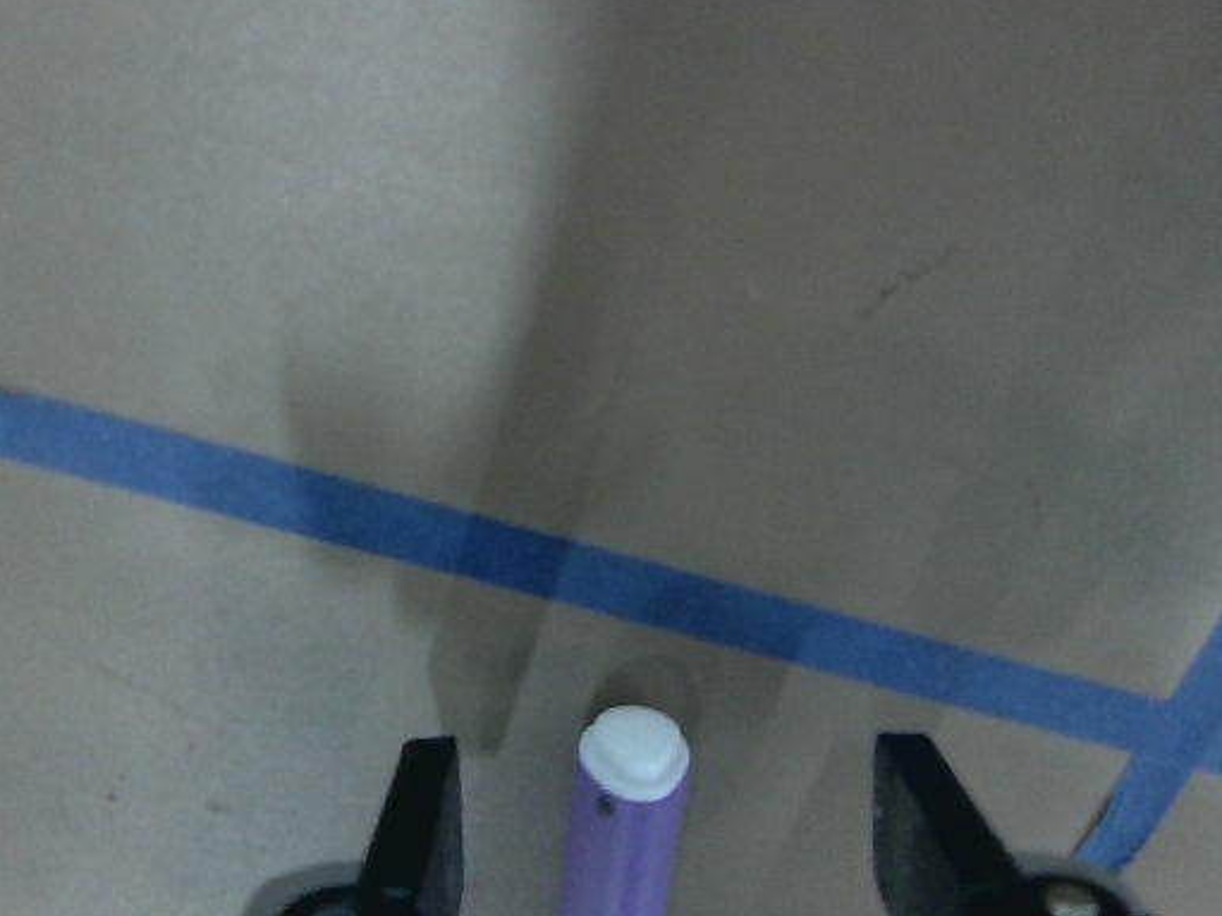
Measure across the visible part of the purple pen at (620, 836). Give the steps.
True span: about 1.5 cm
Edge pixels: (569, 831), (678, 843)
Span in pixels = sqrt((678 - 569)^2 + (843 - 831)^2) = 110 px
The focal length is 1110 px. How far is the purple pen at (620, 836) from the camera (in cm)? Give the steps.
Depth = focal length * true span / span in pixels = 1110 * 1.5 / 110 = 15.1 cm
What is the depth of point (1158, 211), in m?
0.13
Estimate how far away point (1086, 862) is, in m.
0.17
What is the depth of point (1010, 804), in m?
0.17
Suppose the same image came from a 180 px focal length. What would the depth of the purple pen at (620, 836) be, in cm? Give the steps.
Depth = focal length * true span / span in pixels = 180 * 1.5 / 110 = 2.5 cm
